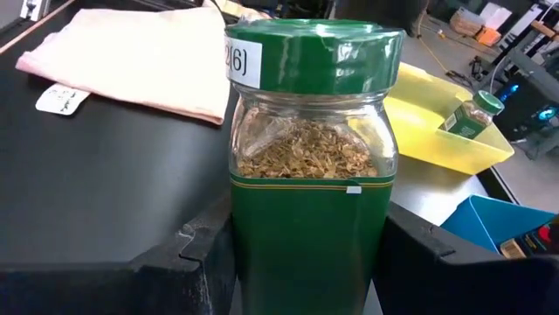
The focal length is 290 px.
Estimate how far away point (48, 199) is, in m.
0.236
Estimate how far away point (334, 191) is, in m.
0.072
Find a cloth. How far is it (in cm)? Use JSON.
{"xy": [136, 57], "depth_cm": 37.2}
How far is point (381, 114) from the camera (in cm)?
7.4
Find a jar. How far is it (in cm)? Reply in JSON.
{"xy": [313, 68], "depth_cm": 6.1}
